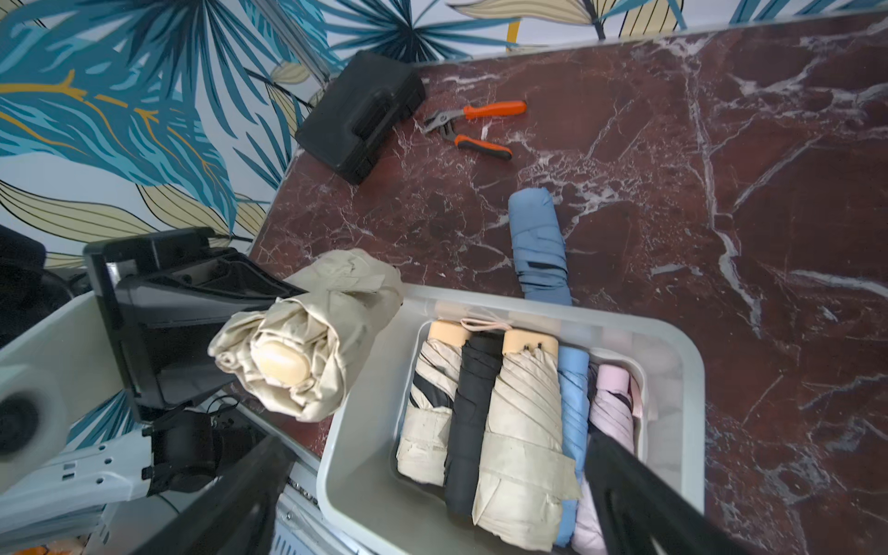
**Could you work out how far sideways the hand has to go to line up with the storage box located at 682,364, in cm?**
17.1 to the right

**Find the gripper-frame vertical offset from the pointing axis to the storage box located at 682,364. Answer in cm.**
6.2 down

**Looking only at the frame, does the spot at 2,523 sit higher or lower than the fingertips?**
lower

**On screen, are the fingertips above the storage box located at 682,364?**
no

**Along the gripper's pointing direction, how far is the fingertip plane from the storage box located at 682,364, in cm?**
10.7

